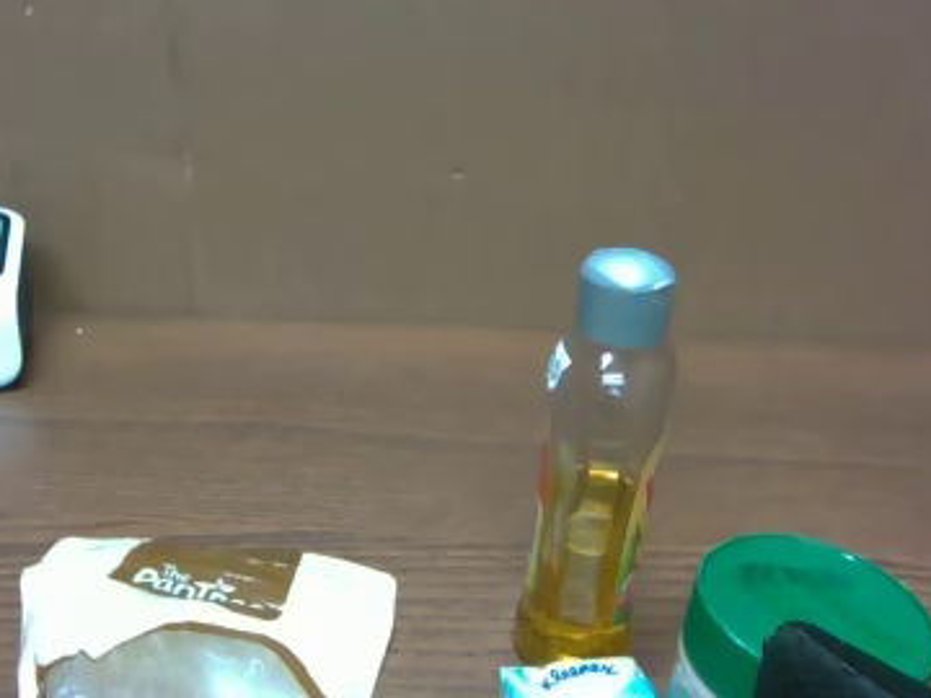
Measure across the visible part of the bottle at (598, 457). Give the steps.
Real size ≈ 3.7 cm
Edge pixels: (545, 451), (655, 465)
Apparent size = √((655 - 545)² + (465 - 451)²) = 111 px
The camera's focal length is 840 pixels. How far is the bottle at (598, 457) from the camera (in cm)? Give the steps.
Depth = focal length · real size / apparent size = 840 · 3.7 / 111 = 28.0 cm
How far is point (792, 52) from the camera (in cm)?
53.1
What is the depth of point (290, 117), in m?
0.578
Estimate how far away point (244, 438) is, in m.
0.486
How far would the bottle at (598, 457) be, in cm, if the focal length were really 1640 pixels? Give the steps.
Depth = focal length · real size / apparent size = 1640 · 3.7 / 111 = 54.7 cm
